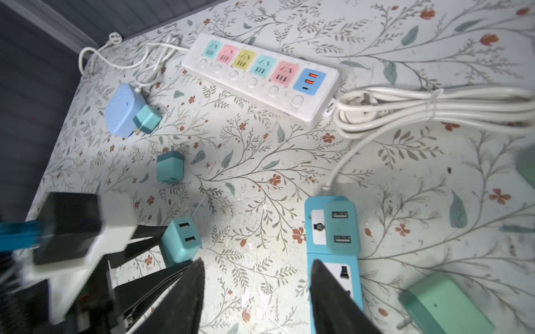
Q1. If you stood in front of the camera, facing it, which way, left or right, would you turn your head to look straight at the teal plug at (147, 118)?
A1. right

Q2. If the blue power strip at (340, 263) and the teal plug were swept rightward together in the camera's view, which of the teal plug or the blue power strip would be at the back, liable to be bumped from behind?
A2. the teal plug

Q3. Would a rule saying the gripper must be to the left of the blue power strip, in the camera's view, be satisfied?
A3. yes

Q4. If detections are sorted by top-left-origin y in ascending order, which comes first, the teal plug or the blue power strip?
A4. the teal plug

